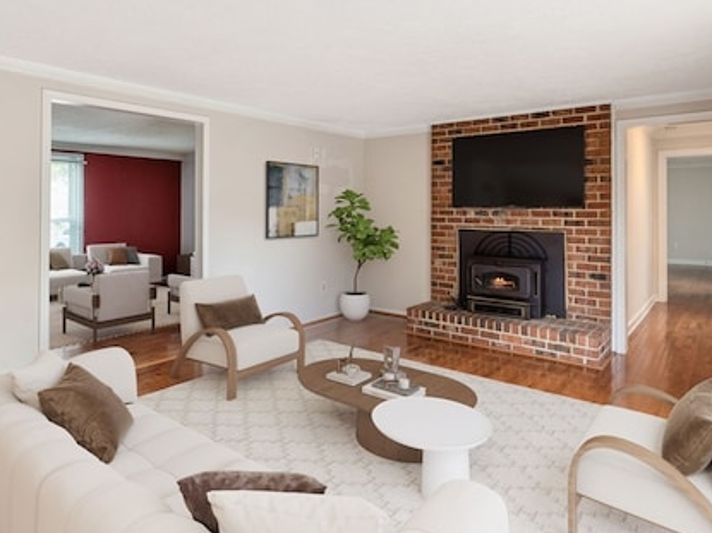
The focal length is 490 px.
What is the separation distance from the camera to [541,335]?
4.96 meters

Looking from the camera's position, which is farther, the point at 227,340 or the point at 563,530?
the point at 227,340

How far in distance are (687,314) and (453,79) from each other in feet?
16.9

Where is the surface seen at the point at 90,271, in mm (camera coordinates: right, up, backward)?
(-3324, -50, -6131)

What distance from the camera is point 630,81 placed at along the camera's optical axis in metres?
4.17

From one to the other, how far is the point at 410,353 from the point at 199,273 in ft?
7.49

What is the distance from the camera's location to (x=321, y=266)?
647 centimetres

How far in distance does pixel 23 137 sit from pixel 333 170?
3620mm

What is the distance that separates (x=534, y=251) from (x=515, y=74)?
7.32ft

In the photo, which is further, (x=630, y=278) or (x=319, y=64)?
(x=630, y=278)

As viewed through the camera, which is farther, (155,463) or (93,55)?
(93,55)

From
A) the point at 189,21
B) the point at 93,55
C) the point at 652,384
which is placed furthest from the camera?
the point at 652,384

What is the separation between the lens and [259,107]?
5.17m

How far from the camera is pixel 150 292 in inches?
230

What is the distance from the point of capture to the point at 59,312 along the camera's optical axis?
6.62 meters

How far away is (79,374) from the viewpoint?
7.38ft

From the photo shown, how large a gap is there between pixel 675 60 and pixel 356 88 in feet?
8.15

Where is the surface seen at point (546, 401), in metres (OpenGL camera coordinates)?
(1.43, -1.01, -3.82)

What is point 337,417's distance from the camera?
3.51 m

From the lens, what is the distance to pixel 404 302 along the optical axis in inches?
265

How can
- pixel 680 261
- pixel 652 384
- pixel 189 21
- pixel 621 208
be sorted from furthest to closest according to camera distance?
pixel 680 261, pixel 621 208, pixel 652 384, pixel 189 21

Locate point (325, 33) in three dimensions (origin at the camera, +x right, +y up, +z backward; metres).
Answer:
(-0.19, 1.46, -2.98)

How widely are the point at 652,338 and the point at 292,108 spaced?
4776 mm
